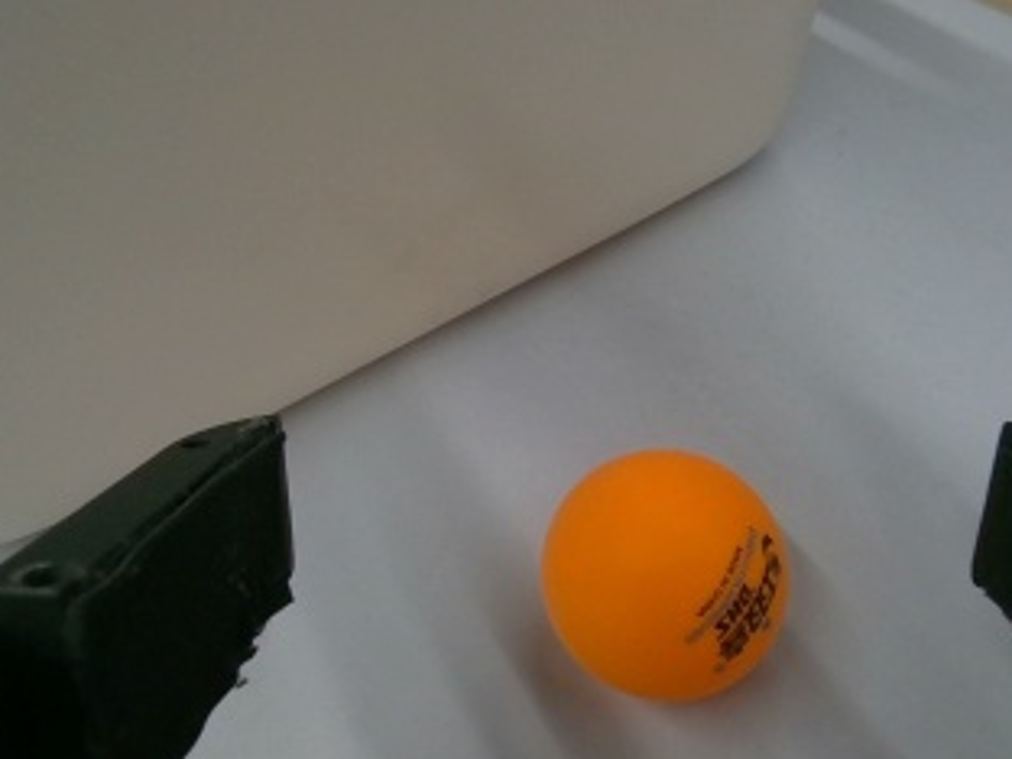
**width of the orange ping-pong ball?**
1.5 inches

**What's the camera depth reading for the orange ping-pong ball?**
4.0 inches

